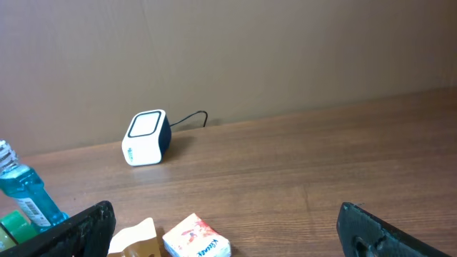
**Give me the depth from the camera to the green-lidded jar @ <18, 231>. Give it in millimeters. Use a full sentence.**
The green-lidded jar @ <18, 231> lies at roughly 326 millimeters from the camera.

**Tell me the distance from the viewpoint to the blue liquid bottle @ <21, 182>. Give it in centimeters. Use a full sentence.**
The blue liquid bottle @ <21, 182> appears at a camera distance of 30.6 centimeters.

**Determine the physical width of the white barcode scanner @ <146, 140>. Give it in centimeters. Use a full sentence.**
The white barcode scanner @ <146, 140> is approximately 10.7 centimeters in width.

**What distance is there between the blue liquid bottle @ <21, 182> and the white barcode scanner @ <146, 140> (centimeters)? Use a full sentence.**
The white barcode scanner @ <146, 140> lies at a distance from the blue liquid bottle @ <21, 182> of about 22.6 centimeters.

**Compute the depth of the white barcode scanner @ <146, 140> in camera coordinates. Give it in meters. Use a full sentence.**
Relative to the camera, the white barcode scanner @ <146, 140> sits at a depth of 0.503 meters.

